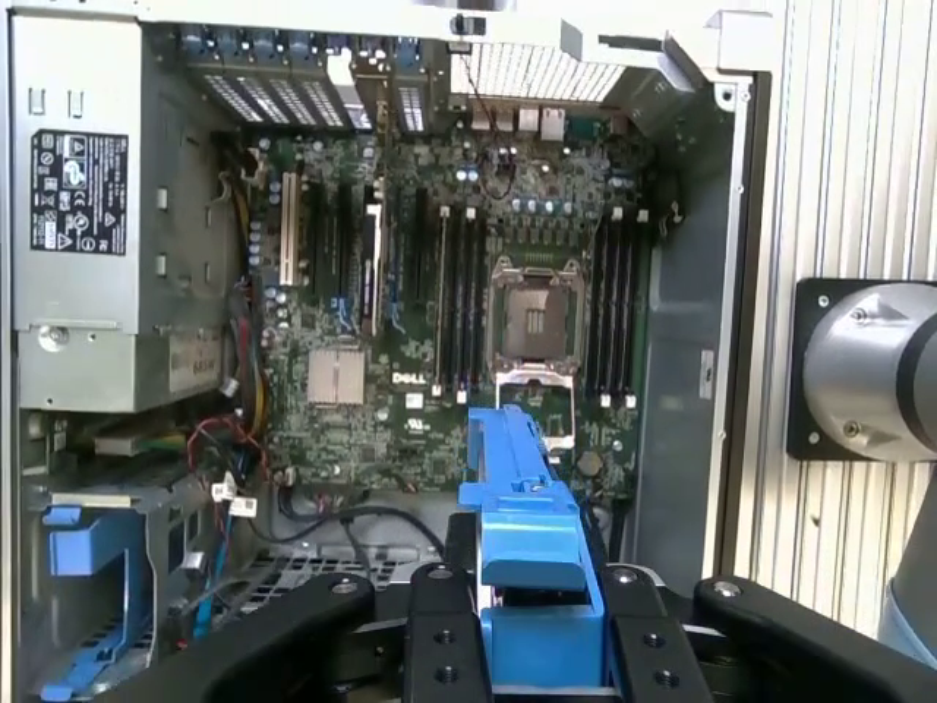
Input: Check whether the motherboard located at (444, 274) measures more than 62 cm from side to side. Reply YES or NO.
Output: NO
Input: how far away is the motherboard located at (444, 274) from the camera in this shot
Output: I'd estimate 0.467 m.
